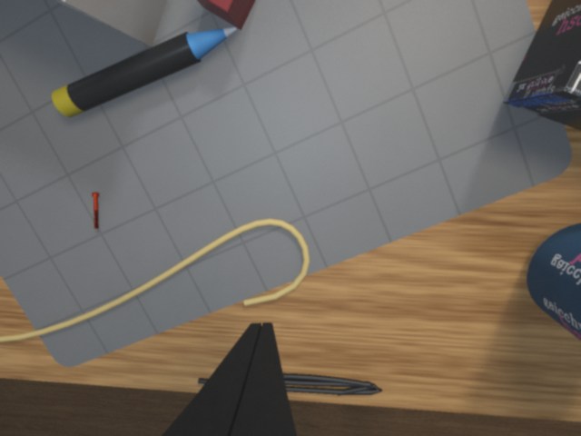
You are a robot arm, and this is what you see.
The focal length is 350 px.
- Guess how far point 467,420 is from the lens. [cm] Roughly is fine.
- about 130 centimetres
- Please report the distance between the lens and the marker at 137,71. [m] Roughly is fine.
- about 0.21 metres
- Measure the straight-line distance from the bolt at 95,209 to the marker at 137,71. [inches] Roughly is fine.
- about 4 inches
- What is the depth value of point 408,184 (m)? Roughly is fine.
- about 0.22 metres
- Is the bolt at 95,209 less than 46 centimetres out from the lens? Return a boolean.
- true
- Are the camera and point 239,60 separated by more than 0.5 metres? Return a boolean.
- false
